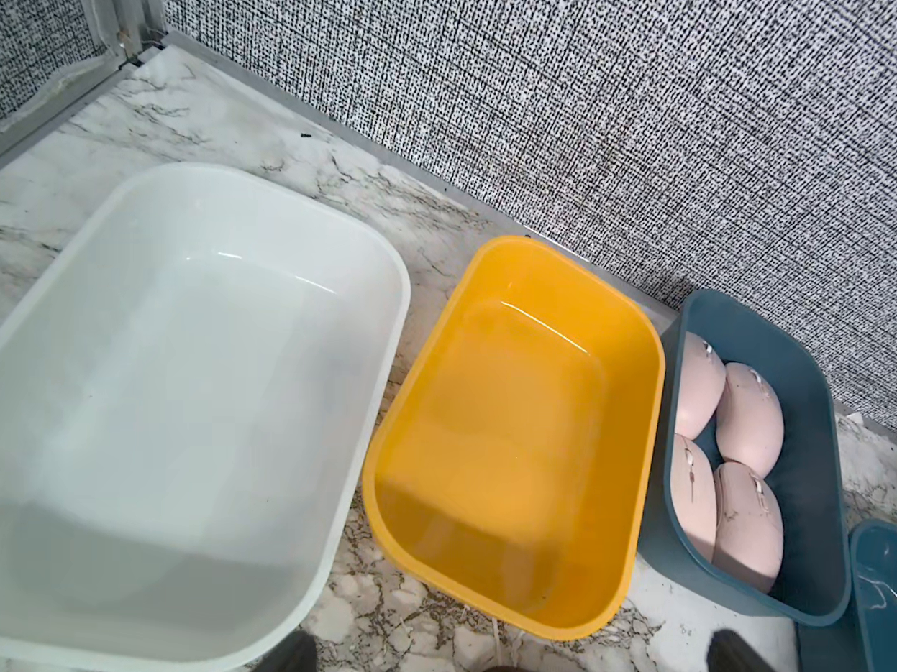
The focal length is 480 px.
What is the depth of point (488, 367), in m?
0.37
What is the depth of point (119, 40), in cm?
39.9
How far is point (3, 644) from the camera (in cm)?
16.8
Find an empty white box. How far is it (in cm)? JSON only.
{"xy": [132, 417], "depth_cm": 26.8}
